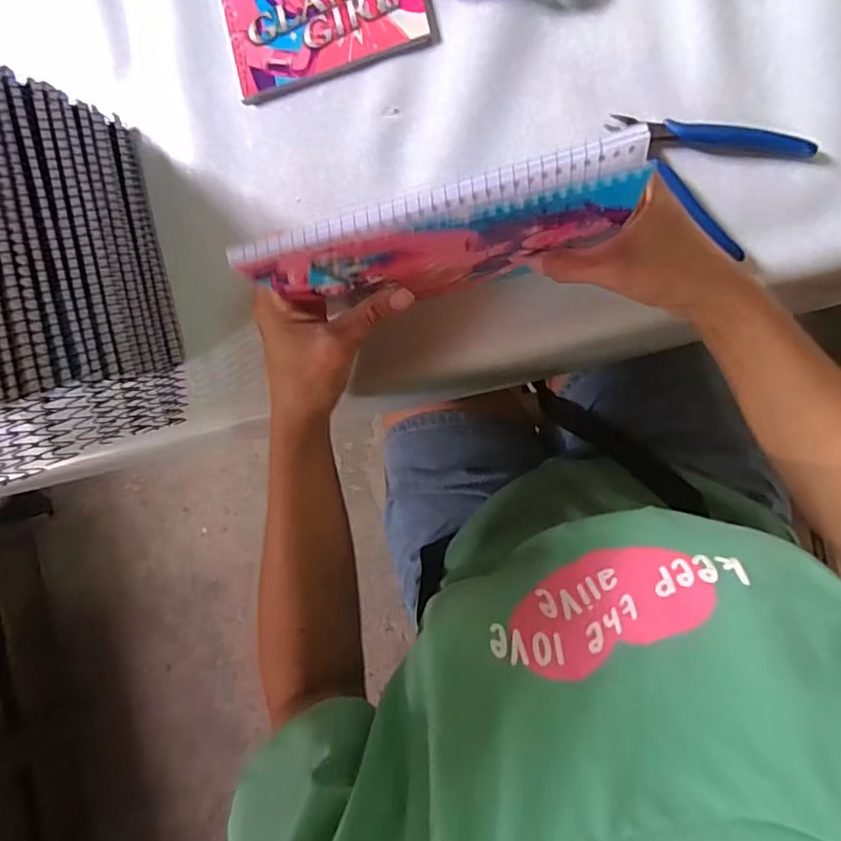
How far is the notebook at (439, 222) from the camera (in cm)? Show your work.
Edges: (253, 282), (653, 160)
Actual size across the line of sight ≈ 23.4 cm
Size in the image = √((653 − 253)² + (282 − 160)²) = 418 px
Focal length ≈ 550 px
Depth = focal length × actual size / size in the image = 550 × 23.4 / 418 = 30.8 cm
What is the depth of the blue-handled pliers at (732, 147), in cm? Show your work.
Edges: (608, 126), (818, 155)
Actual size across the line of sight ≈ 13.9 cm
Size in the image = √((818 − 608)² + (155 − 126)²) = 212 px
Depth = focal length × actual size / size in the image = 550 × 13.9 / 212 = 36.1 cm
